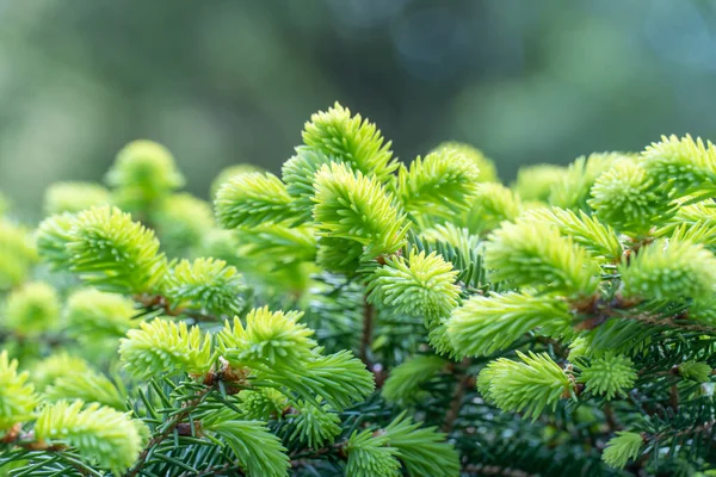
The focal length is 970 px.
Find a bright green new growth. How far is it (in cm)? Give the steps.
Pixel: (103, 249)
Opposite edges: (38, 229), (162, 267)
Size in the image = √((162 - 38)² + (267 - 229)²) = 130 px
Real size ≈ 4.2 cm
Depth = focal length × real size / size in the image = 970 × 4.2 / 130 = 31.3 cm
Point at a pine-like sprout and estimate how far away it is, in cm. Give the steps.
Pixel: (504, 321)
Opposite edges: (448, 332), (568, 310)
Size in the image = √((568 - 448)² + (332 - 310)²) = 122 px
Real size ≈ 3.2 cm
Depth = focal length × real size / size in the image = 970 × 3.2 / 122 = 25.4 cm
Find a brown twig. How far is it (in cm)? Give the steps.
Pixel: (366, 334)
Opposite edges: (366, 301), (369, 370)
Size in the image = √((369 - 366)² + (370 - 301)²) = 69 px
Real size ≈ 2.5 cm
Depth = focal length × real size / size in the image = 970 × 2.5 / 69 = 35.1 cm
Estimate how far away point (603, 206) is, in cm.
26.3
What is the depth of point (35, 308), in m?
0.424
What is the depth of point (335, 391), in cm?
27.5
